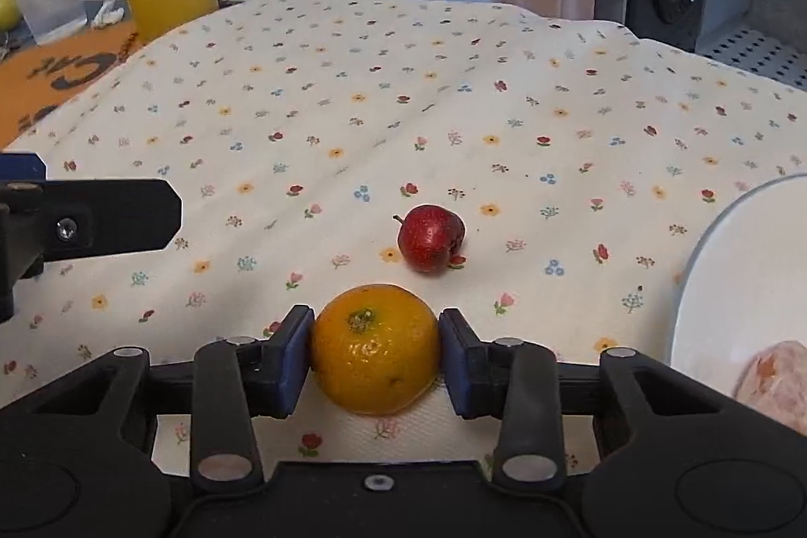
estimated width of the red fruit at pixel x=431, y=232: 2.4cm
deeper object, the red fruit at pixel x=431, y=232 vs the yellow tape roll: the yellow tape roll
